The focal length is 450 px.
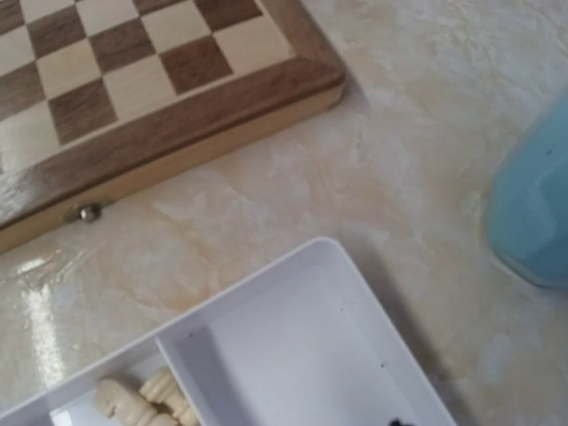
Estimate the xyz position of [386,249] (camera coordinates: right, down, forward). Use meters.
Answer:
(0.052, 0.018, 0.218)

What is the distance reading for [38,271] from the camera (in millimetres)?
206

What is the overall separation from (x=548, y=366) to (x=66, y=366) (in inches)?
9.21

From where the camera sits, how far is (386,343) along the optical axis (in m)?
0.198

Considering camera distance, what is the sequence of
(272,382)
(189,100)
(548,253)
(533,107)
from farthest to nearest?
(533,107) > (189,100) > (272,382) > (548,253)

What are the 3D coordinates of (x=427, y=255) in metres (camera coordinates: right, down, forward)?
(0.073, 0.021, 0.218)

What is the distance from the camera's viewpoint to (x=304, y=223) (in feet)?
0.725

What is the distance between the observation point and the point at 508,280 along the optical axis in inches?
8.47

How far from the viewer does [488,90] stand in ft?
0.838

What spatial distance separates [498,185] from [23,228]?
22.6 centimetres

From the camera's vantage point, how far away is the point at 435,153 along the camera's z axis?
0.238 metres

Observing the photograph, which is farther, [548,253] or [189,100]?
[189,100]

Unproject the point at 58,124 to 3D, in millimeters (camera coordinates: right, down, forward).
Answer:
(-108, -43, 206)

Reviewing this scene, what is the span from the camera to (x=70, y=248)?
0.691 ft

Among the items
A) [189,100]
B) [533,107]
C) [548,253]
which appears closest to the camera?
[548,253]

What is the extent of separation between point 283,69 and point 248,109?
0.029 metres

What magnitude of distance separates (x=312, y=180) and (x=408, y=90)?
8.2 cm

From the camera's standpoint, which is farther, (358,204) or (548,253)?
(358,204)

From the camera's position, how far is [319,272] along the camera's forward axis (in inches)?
8.30

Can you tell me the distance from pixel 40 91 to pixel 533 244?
0.798 ft

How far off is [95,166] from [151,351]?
0.087 metres

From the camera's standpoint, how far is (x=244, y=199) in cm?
22.4
